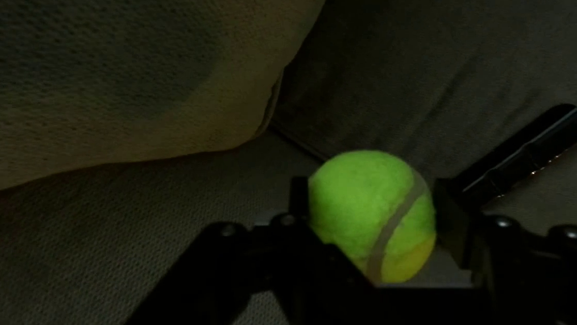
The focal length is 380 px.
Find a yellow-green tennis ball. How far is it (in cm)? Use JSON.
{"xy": [369, 194], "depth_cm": 14.7}
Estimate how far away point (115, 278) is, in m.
0.245
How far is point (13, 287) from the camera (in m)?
0.229
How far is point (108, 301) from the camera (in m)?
0.238
